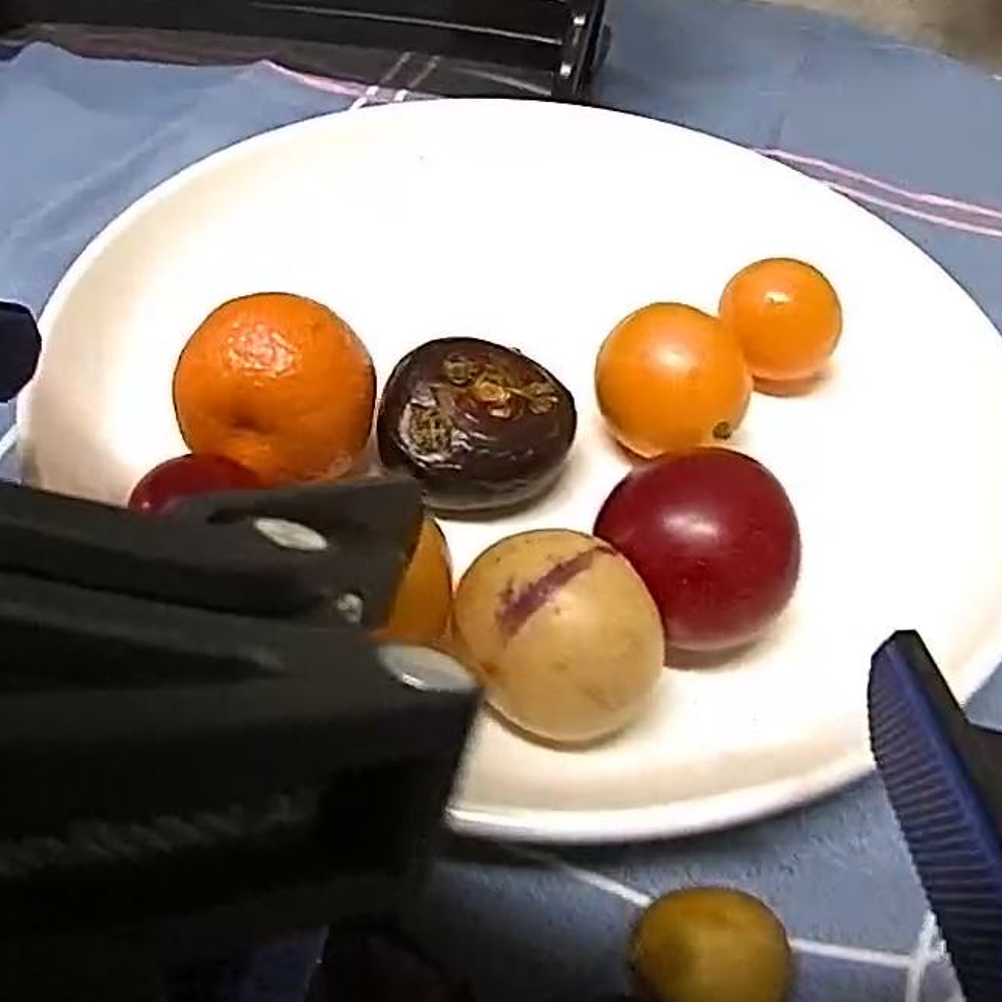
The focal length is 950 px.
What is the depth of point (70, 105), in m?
0.34
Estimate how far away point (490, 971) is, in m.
0.14
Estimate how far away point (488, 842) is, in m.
0.16
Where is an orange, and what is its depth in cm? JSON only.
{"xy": [277, 382], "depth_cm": 18.4}
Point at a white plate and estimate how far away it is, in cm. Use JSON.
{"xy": [516, 221], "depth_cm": 30.2}
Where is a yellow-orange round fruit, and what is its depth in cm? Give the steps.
Position in the image: (783, 312)
Opposite edges: (755, 263), (817, 375)
Span in the image = √((817 − 755)² + (375 − 263)²) = 128 px
Physical span ≈ 3.5 cm
Distance = focal length × physical span ÷ span in the image = 950 × 3.5 ÷ 128 = 26.0 cm
